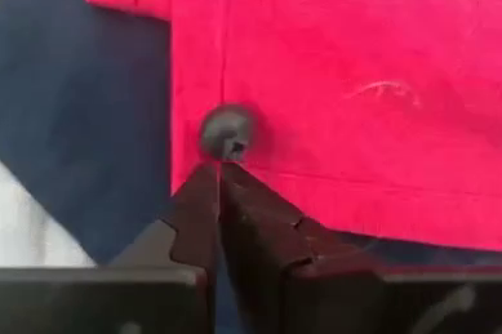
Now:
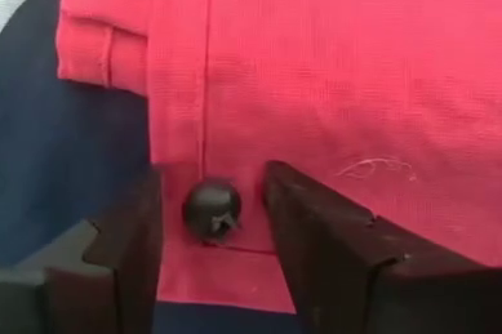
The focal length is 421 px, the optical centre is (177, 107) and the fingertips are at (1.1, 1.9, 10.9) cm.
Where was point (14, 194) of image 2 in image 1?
[40, 114]
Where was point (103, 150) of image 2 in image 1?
[126, 71]
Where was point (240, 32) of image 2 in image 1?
out of view
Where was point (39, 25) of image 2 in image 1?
out of view
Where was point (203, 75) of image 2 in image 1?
[225, 2]
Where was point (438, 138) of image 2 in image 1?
[440, 66]
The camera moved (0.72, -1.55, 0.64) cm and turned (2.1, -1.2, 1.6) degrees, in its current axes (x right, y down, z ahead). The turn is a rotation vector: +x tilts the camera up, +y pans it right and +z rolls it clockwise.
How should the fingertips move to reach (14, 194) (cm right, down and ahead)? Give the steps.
Match in image 1: (40, 114)
Lens distortion: small
Corrected for the turn = (40, 114) rotated by (-2.1, 1.2, -1.6) degrees = (50, 133)
Disparity in y = 133 - 194 = -61 px
Pixels from centre = 133 - 107 = 26 px
Depth = (focal length · move down - pixels from centre · move ahead) / disparity = (421 · (-1.55) - 26 · 0.64) / (-61) = (-652.55 - 16.64) / (-61) = -669.19 / (-61) = 11.0 cm
Right of the camera = (x - centre x) · depth / focal length = (14 - 177) · 11.0 / 421 = -4.3 cm
Down from the camera = (y - centre y) · depth / focal length = (194 - 107) · 11.0 / 421 = 2.3 cm
Offset = (right, down, depth) - fingertips = (-4.3, 2.3, 11.0) - (1.1, 1.9, 10.9) = (-5.4, 0.4, 0.1) cm
Between the fingers? no
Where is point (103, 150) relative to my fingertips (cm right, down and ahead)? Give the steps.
Match in image 1: (126, 71)
Lens distortion: small
Corrected for the turn = (126, 71) rotated by (-2.1, 1.2, -1.6) degrees = (134, 88)
Disparity in y = 88 - 150 = -62 px
Pixels from centre = 88 - 107 = -19 px
Depth = (focal length · move down - pixels from centre · move ahead) / disparity = (421 · (-1.55) - (-19) · 0.64) / (-62) = (-652.55 - (-12.16)) / (-62) = -640.39 / (-62) = 10.3 cm
Right of the camera = (x - centre x) · depth / focal length = (103 - 177) · 10.3 / 421 = -1.8 cm
Down from the camera = (y - centre y) · depth / focal length = (150 - 107) · 10.3 / 421 = 1.1 cm
Offset = (right, down, depth) - fingertips = (-1.8, 1.1, 10.3) - (1.1, 1.9, 10.9) = (-2.9, -0.8, -0.6) cm
Between the fingers? maybe
